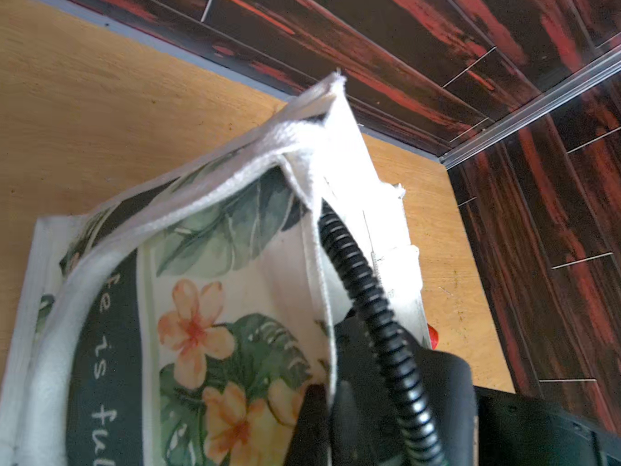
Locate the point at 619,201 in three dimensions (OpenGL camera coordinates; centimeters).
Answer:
(63.2, 6.1, -59.7)

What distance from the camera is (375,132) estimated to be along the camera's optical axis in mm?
735

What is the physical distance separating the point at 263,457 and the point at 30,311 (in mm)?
262

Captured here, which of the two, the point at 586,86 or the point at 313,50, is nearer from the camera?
the point at 313,50

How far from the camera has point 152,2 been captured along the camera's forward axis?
0.40 meters

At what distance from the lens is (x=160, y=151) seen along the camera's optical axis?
1.266 ft

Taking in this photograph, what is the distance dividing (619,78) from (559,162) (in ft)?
0.59

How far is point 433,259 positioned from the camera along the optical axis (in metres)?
0.70

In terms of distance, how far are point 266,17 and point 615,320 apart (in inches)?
32.96

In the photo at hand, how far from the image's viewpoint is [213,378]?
12.5 centimetres

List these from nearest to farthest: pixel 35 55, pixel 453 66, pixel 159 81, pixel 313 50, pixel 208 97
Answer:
pixel 35 55
pixel 159 81
pixel 208 97
pixel 313 50
pixel 453 66

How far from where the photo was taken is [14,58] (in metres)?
0.32

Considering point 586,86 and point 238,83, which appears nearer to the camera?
point 238,83

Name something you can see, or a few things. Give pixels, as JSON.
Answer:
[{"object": "tote bag", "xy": [207, 242]}]

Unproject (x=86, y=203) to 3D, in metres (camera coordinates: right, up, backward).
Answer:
(-0.228, 0.029, -0.319)

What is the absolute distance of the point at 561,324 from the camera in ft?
2.18

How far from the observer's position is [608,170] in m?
0.61

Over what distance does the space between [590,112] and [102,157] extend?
35.55 inches
